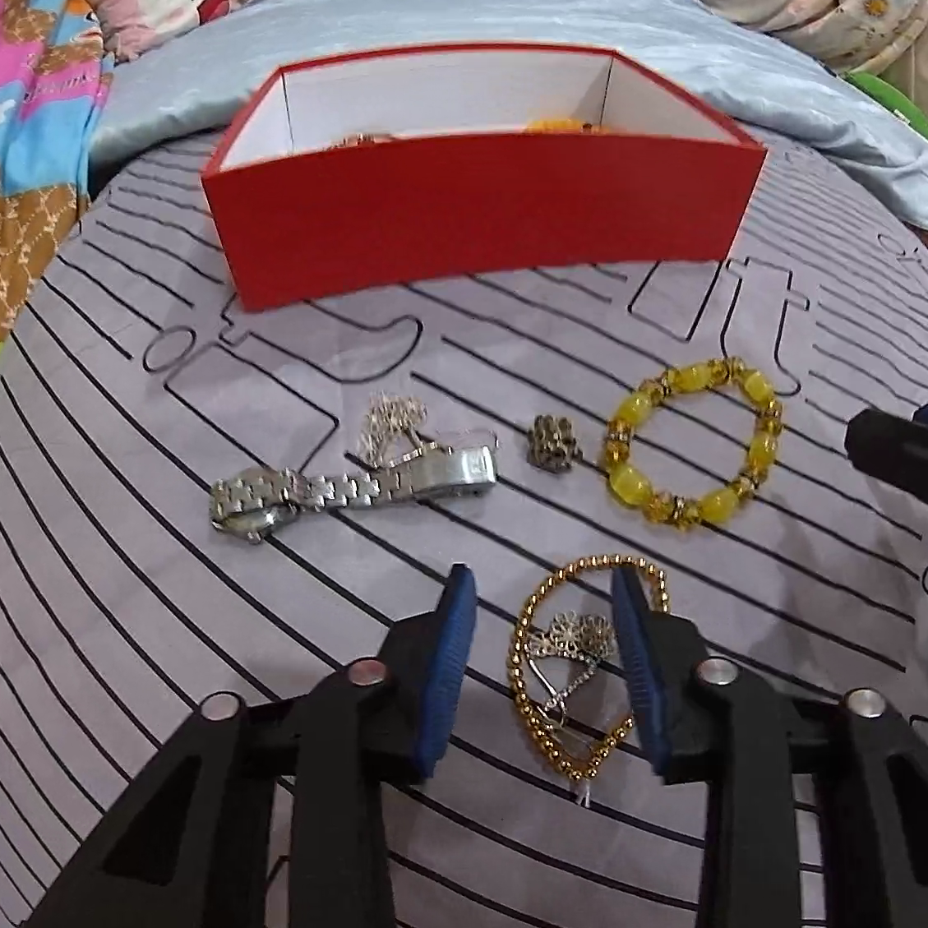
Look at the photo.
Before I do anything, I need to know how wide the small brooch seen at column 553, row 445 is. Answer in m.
0.015 meters
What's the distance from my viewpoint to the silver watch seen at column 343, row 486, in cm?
14.4 centimeters
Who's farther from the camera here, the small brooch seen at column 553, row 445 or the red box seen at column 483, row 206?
the red box
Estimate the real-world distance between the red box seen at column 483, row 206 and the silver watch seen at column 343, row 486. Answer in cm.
11.3 centimeters
